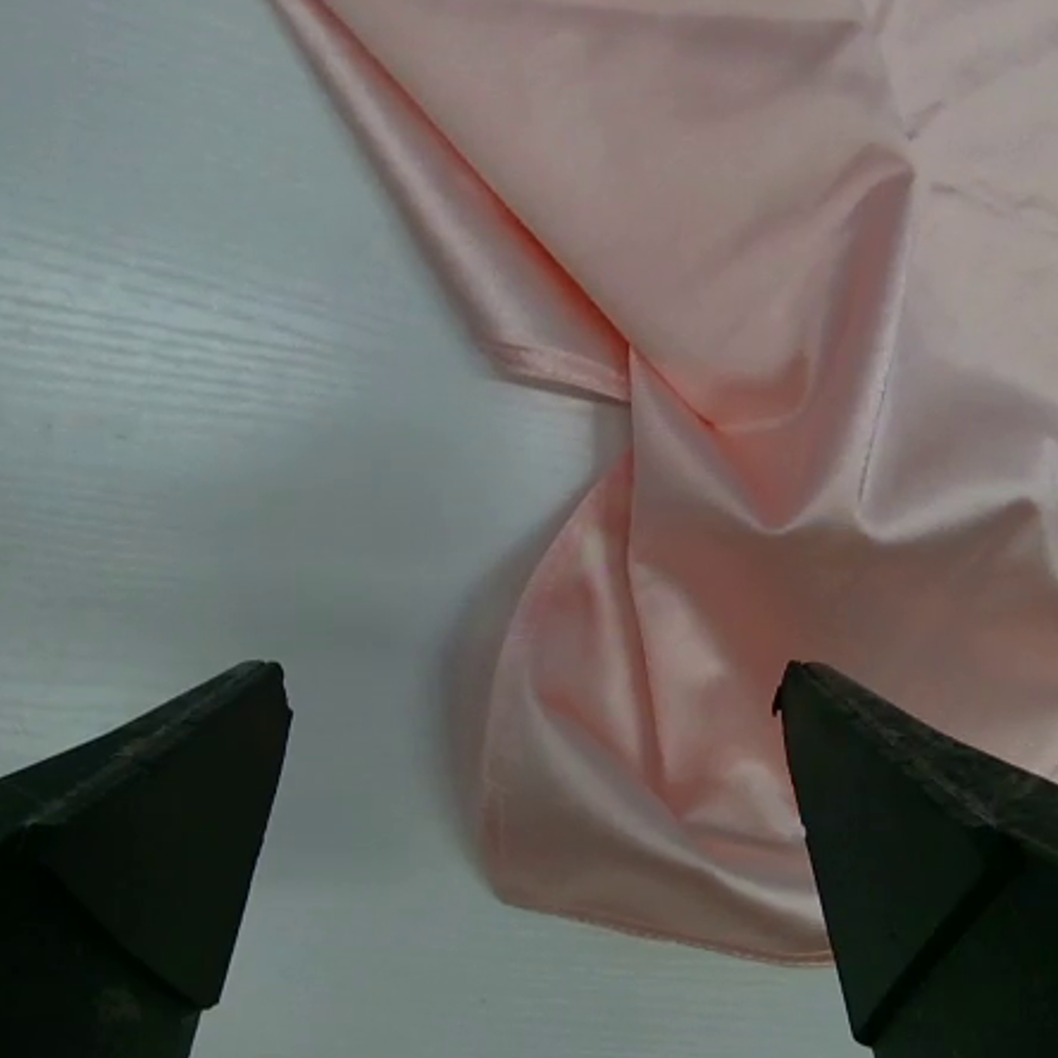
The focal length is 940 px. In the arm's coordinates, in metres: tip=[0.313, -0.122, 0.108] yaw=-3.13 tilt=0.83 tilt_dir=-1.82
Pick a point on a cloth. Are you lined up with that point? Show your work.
Cloth: pixel (940, 279)
Where the gripper would land if lowered vertically: (447, 606)
Gap right in the image ≈ 0.143 m
Gap up in the image ≈ 0.089 m
Image right, in the arm's axes = (cos(yaw), sin(yaw)) = (cos(-3.13), sin(-3.13)) = (-1.000, -0.012)
Image up, in the arm's axes = (-sin(yaw), cos(yaw)) = (0.012, -1.000)
Move = gap right * image right + gap up * image up = 0.143 * (-1.000, -0.012) + 0.089 * (0.012, -1.000) = (-0.142, -0.091) m
Target = tip + move = (0.313, -0.122) + (-0.142, -0.091) = (0.171, -0.213) m
Length of the move = sqrt((-0.142)^2 + (-0.091)^2) = 0.169 m
Lined up (within 0.02 m)? 0.169 >= 0.02, so no
